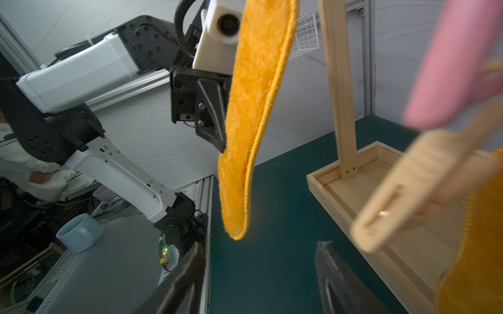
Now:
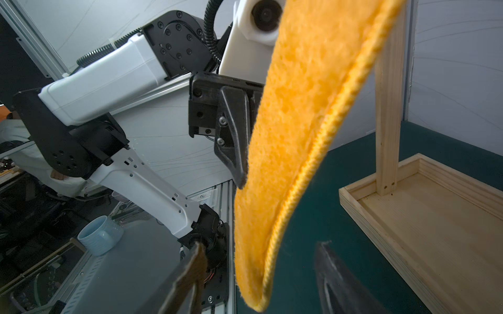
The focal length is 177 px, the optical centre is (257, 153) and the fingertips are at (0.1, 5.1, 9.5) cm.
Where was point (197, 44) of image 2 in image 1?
[165, 43]
